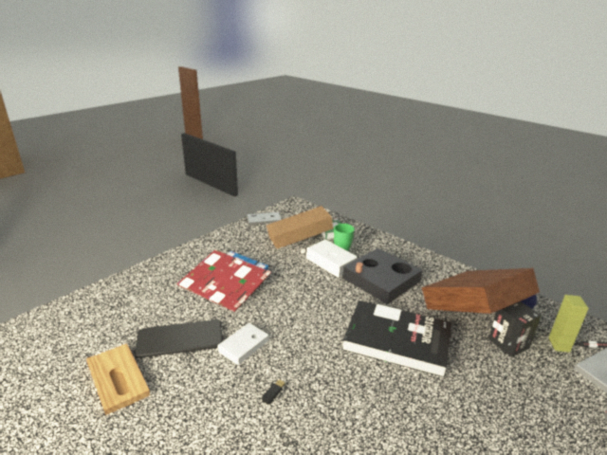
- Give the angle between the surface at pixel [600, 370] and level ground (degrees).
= 0
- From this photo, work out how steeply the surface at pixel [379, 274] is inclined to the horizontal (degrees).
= 0
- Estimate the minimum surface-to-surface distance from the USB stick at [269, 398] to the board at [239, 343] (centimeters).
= 7.5
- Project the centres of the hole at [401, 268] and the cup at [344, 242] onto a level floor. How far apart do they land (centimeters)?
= 16.6
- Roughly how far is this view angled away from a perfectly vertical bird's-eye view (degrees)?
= 61
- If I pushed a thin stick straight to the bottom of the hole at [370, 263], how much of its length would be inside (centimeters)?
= 1.4
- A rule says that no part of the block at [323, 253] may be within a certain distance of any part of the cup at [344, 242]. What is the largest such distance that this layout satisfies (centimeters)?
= 0.7
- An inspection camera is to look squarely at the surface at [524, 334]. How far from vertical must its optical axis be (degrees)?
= 89
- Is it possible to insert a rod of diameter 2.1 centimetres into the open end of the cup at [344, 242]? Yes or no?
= yes
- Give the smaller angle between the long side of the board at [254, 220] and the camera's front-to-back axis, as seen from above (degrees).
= 77
